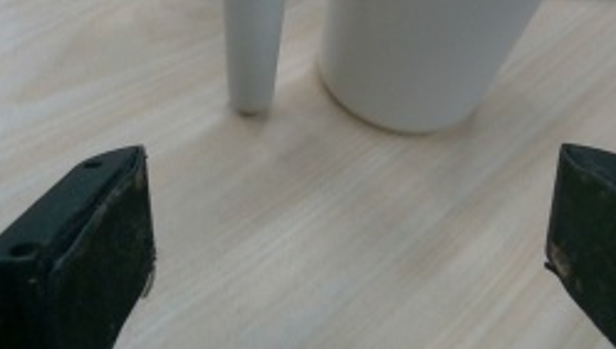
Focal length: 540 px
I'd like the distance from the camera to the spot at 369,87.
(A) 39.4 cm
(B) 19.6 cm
B
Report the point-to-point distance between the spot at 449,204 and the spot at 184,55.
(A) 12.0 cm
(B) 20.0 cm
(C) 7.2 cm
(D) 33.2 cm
A
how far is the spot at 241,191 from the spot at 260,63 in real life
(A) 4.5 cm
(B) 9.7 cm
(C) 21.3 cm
A
